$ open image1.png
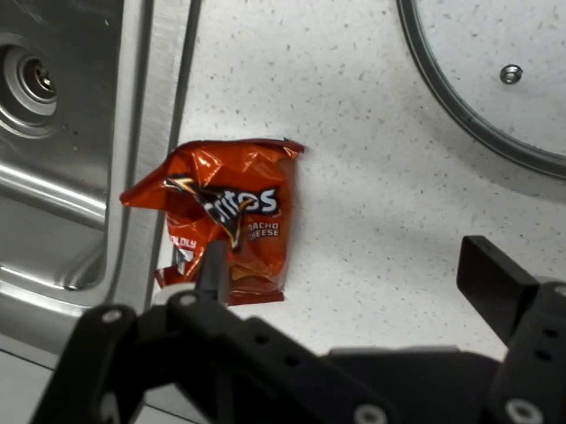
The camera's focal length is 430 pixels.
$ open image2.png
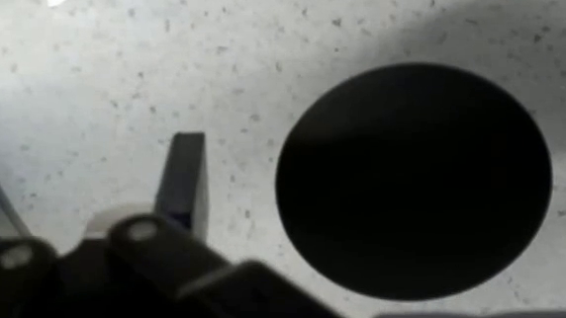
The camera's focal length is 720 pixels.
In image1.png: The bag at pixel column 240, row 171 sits 27.1 cm from the camera.
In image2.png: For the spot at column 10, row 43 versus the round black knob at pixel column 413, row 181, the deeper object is the spot at column 10, row 43.
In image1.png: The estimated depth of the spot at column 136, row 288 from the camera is 39.4 cm.
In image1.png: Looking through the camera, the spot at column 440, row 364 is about 9.2 cm away.
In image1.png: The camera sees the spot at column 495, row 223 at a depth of 30.0 cm.
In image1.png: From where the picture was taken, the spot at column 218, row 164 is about 26.7 cm away.
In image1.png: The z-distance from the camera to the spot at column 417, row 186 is 29.6 cm.
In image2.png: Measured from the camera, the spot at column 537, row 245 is 24.2 cm away.
